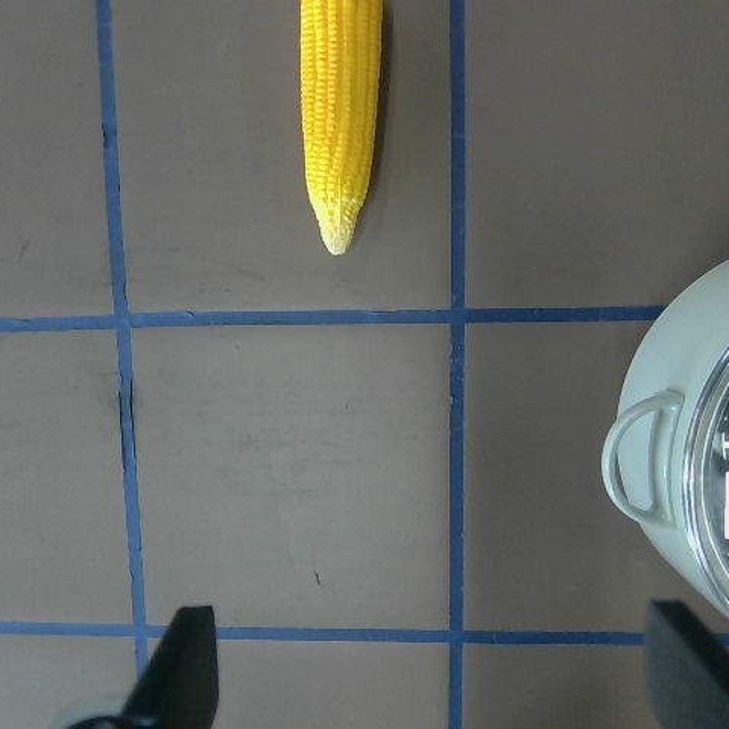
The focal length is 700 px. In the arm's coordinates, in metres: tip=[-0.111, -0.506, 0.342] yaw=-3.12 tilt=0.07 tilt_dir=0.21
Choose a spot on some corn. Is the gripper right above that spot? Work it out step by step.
Corn: at (340, 29)
Where the gripper would land: (421, 390)
Gap right in the picture ≈ -0.049 m
Gap up in the picture ≈ 0.233 m
Picture right, in the arm's axes = (cos(yaw), sin(yaw)) = (cos(-3.12), sin(-3.12)) = (-1.000, -0.022)
Picture up, in the arm's axes = (-sin(yaw), cos(yaw)) = (0.022, -1.000)
Move = gap right * picture right + gap up * picture up = -0.049 * (-1.000, -0.022) + 0.233 * (0.022, -1.000) = (0.054, -0.232) m
Goal = tip + move = (-0.111, -0.506) + (0.054, -0.232) = (-0.057, -0.738) m
Distance to move = sqrt(0.054^2 + (-0.232)^2) = 0.238 m
Lined up (within 0.02 m)? 0.238 >= 0.02, so no
